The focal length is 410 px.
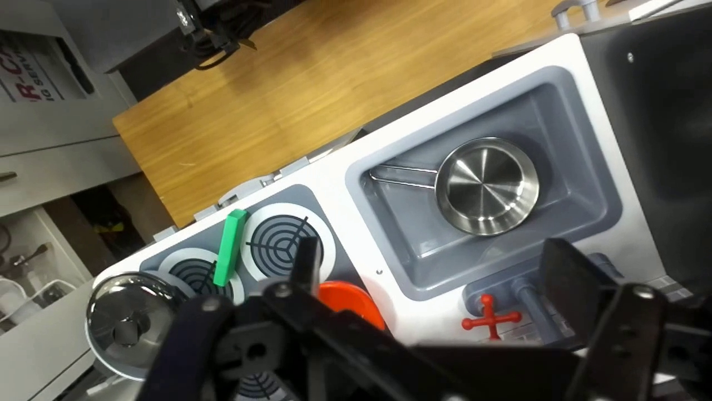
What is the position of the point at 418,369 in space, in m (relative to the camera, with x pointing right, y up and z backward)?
(0.012, -0.031, -0.076)

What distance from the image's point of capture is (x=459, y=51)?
87.2cm

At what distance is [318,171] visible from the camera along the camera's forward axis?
1.495ft

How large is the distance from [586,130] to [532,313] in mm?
192

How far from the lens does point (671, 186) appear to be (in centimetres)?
38.4

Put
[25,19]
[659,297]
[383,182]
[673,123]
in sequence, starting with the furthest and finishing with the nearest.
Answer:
[25,19], [383,182], [673,123], [659,297]

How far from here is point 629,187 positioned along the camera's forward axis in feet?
1.404

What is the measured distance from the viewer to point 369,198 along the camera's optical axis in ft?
1.540

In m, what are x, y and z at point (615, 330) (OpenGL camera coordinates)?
(0.058, -0.029, -0.092)

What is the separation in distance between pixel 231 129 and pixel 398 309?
67.2 cm

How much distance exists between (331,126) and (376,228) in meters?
0.537

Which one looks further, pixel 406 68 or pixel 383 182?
pixel 406 68

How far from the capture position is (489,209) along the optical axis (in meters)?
0.501

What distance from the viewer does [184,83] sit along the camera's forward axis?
961 millimetres

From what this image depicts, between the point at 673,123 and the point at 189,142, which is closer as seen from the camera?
the point at 673,123

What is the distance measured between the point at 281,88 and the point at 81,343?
2.430ft

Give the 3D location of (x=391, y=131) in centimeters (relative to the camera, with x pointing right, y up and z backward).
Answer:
(3.7, 7.4, -42.3)

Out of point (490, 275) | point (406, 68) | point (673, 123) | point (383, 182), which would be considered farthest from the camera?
point (406, 68)

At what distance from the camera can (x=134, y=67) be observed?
133.1cm

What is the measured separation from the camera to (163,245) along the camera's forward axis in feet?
1.614

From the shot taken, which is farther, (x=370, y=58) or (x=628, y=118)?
(x=370, y=58)

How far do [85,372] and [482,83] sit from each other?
3.340 feet

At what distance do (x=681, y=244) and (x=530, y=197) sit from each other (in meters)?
0.148
